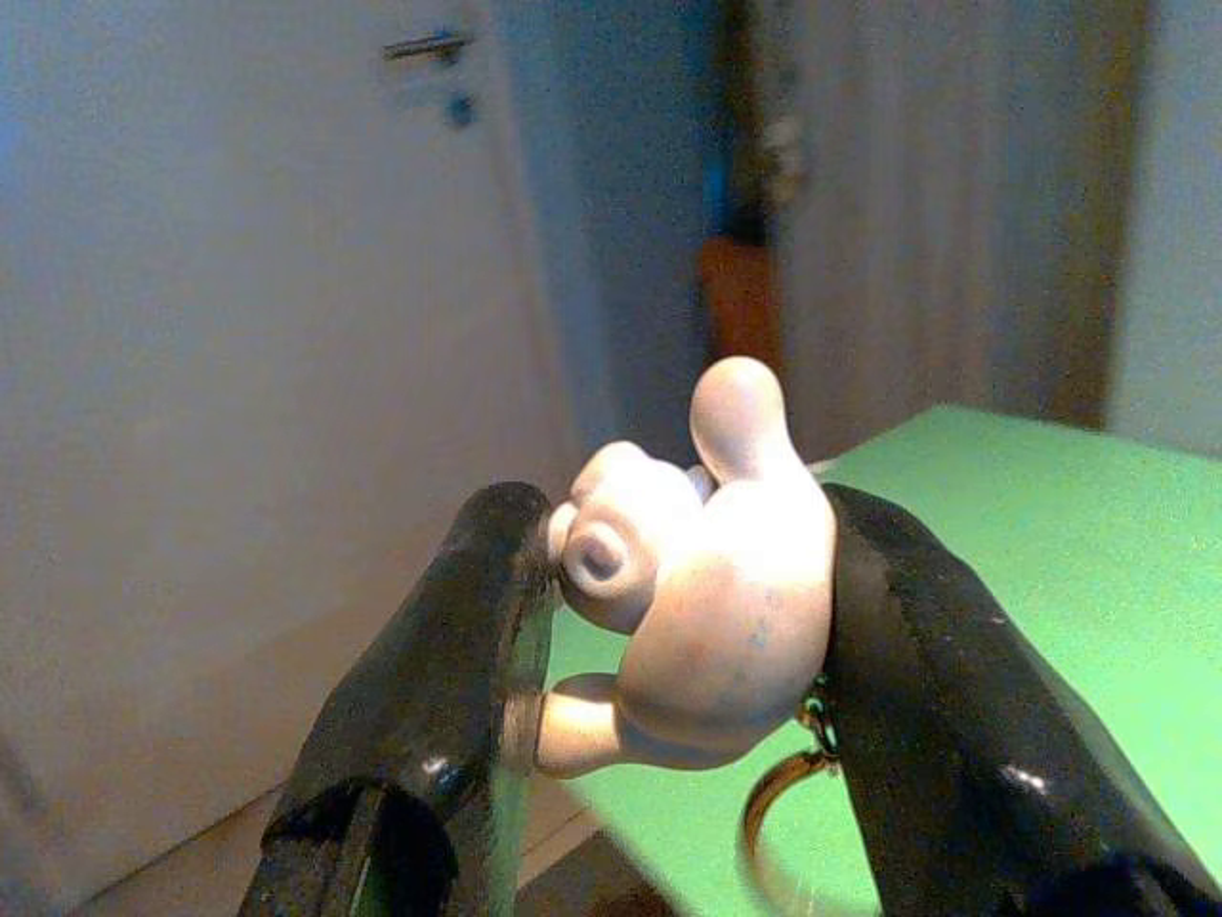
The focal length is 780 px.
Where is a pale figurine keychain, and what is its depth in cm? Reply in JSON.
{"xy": [697, 562], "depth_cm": 8.0}
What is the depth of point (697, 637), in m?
0.08
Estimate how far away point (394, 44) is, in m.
0.94
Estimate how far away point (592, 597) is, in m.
0.09
